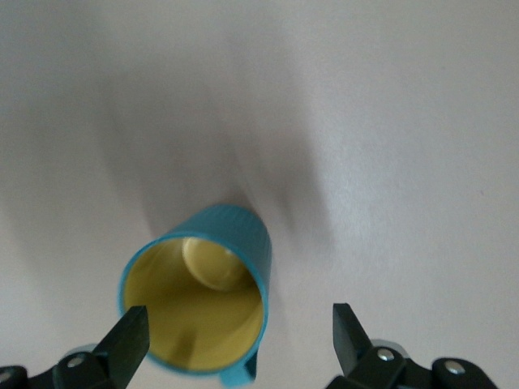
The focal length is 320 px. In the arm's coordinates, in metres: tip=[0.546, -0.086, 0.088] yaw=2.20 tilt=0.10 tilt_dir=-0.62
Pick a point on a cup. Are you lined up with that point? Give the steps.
Cup: at (199, 279)
Going straight down, the gripper lands at: (257, 254)
Error right in the picture ≈ -0.045 m
Error up in the picture ≈ -0.017 m
Picture right, in the arm's axes = (cos(yaw), sin(yaw)) = (cos(2.20), sin(2.20)) = (-0.589, 0.808)
Picture up, in the arm's axes = (-sin(yaw), cos(yaw)) = (-0.808, -0.589)
Move = error right · picture right + error up · picture up = -0.045 · (-0.589, 0.808) + (-0.017) · (-0.808, -0.589) = (0.040, -0.026) m
Goal = tip + move = (0.546, -0.086) + (0.040, -0.026) = (0.586, -0.112) m
Distance to move = √(0.040² + (-0.026)²) = 0.048 m
Lined up (within 0.02 m)? 0.048 ≥ 0.02, so no
